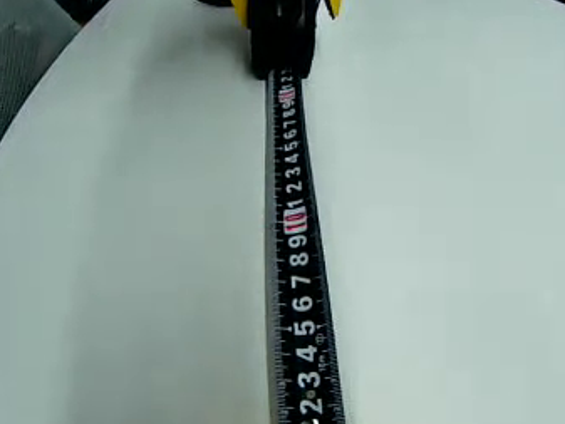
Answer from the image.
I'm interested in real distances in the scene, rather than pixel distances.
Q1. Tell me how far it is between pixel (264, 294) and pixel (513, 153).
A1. 186 millimetres.

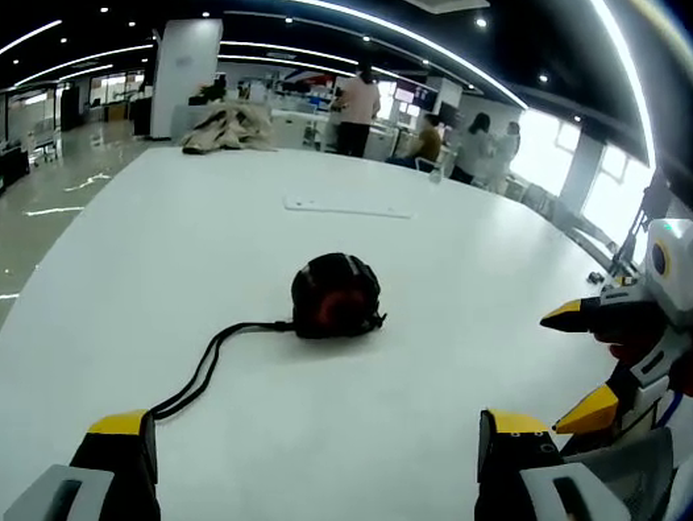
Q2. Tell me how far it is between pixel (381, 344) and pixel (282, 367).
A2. 115 millimetres.

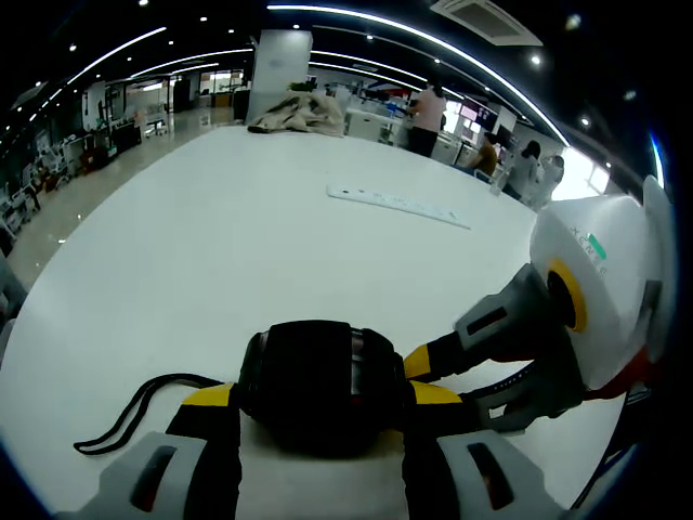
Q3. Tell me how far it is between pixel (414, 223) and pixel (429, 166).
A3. 532 millimetres.

